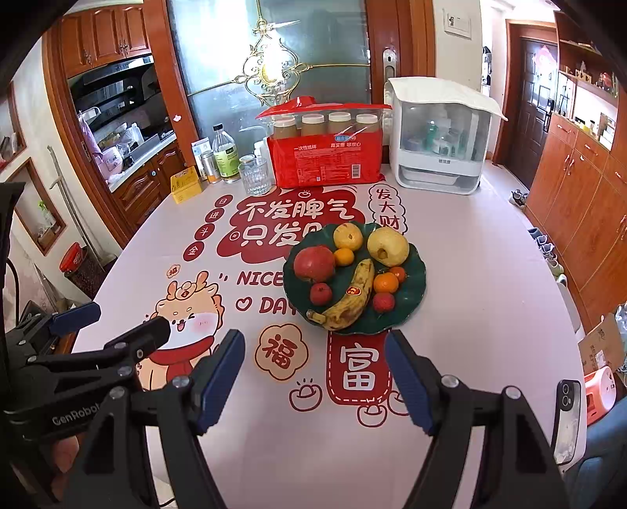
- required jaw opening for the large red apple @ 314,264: 65 mm
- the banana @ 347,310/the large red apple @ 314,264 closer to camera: the banana
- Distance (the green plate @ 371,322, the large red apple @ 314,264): 123 mm
